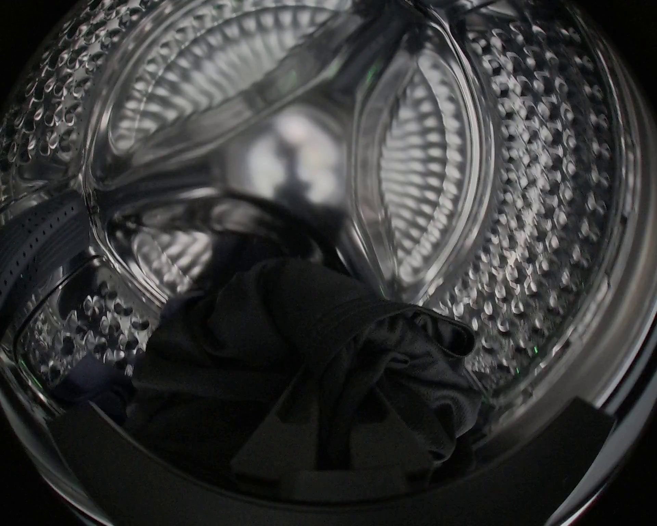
### Now determine: the point at (393,264) or the point at (410,271), which is farther from the camera?
point at (410,271)

### Out of the point at (441,293) and the point at (476,301), which is closer in?
point at (476,301)

### Report the depth value at the point at (489,263). [millimetres]
187

### How far back from the lens is the point at (483,202) in millimetres?
192

### How far back from the lens is the point at (477,160) in millimetres?
182

